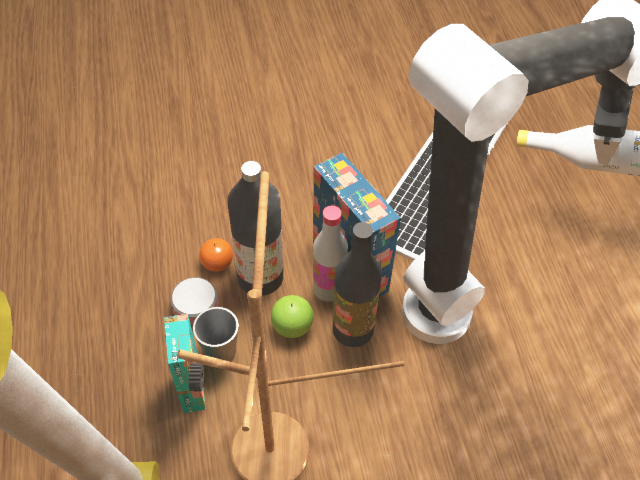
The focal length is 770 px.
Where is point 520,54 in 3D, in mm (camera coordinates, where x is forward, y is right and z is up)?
(927, 242, 224)

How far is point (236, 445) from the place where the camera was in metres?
1.252

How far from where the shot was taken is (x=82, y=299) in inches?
56.17

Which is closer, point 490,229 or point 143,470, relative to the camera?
point 143,470

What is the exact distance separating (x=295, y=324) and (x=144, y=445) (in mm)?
320

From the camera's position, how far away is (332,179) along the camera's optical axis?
1306 mm

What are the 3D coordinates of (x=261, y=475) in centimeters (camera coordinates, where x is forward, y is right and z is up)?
(122.4, -9.3, -37.6)

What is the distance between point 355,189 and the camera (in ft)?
4.244

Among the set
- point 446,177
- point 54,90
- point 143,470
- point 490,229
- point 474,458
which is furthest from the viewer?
point 54,90

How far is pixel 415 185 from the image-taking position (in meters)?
1.578

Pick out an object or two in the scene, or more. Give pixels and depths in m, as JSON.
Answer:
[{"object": "cup", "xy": [217, 332], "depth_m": 1.359}, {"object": "box", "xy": [178, 367], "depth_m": 1.164}]

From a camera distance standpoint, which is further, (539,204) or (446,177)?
(539,204)

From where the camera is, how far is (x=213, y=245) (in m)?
1.432

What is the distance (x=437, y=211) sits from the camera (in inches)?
43.30

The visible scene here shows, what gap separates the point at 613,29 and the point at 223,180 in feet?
2.724

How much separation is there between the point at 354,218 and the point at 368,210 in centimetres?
2.7

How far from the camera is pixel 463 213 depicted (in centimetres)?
108.6

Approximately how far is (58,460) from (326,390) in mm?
599
